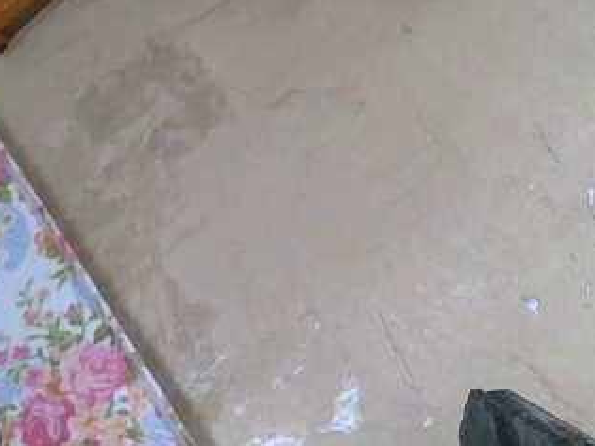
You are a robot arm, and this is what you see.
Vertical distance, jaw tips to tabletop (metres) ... 0.191
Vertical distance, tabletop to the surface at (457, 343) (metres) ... 0.000
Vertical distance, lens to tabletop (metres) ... 0.328
